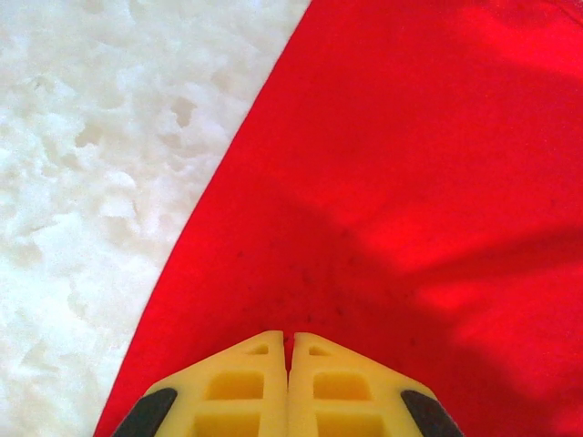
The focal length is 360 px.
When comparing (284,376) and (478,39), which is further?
(478,39)

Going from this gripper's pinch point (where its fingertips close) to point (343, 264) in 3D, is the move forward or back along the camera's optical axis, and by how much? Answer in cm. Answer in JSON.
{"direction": "forward", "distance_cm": 7.7}

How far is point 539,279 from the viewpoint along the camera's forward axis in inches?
6.57

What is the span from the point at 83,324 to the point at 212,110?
0.402 feet

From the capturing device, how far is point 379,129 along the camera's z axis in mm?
170

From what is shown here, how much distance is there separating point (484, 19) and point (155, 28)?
15.7 centimetres

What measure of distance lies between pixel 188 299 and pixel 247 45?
0.126 meters

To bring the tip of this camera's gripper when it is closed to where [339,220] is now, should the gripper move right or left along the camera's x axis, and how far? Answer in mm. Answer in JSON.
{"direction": "right", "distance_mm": 25}

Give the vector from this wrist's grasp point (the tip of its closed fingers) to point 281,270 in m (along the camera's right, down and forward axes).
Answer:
(-0.002, -0.011, 0.078)

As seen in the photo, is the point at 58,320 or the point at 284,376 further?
the point at 58,320

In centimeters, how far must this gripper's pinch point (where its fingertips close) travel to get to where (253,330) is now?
8.2

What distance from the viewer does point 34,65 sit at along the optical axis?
174mm

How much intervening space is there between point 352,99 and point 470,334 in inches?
4.91

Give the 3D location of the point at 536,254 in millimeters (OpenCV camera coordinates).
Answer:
(119, 16, 168)

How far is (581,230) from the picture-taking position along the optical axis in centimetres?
16.6

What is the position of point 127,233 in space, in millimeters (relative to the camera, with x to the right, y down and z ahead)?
(-77, 6, 174)

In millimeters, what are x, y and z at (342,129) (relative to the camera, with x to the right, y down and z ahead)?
(27, -44, 171)

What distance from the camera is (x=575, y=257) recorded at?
16.6 cm

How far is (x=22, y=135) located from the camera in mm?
175

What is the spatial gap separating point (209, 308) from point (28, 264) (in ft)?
0.303

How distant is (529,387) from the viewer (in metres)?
0.169

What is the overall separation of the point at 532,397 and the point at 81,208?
0.773ft

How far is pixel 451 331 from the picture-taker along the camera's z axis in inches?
6.64

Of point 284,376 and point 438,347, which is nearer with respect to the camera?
point 284,376

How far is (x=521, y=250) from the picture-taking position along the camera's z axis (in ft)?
0.552
